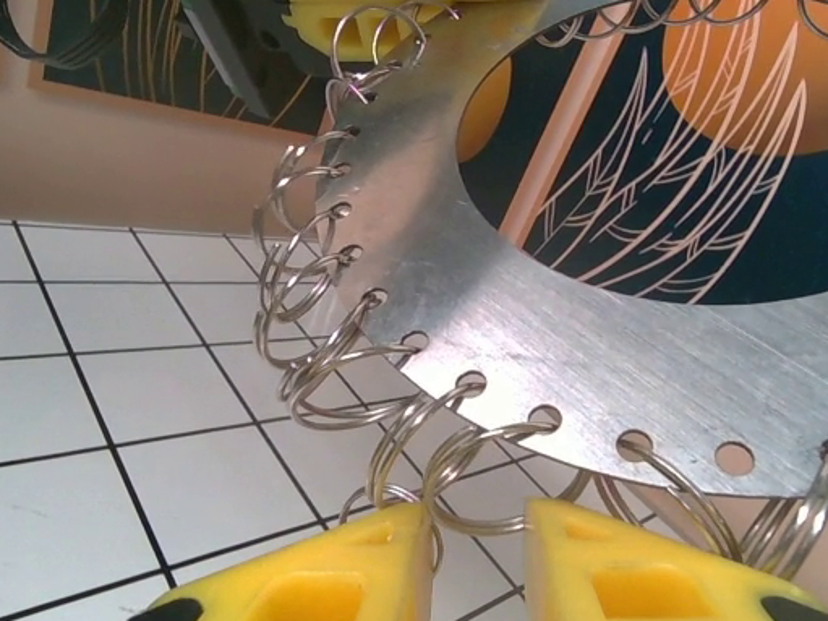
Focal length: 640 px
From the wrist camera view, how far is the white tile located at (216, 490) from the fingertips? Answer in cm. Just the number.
36.2
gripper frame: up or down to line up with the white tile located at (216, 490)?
down
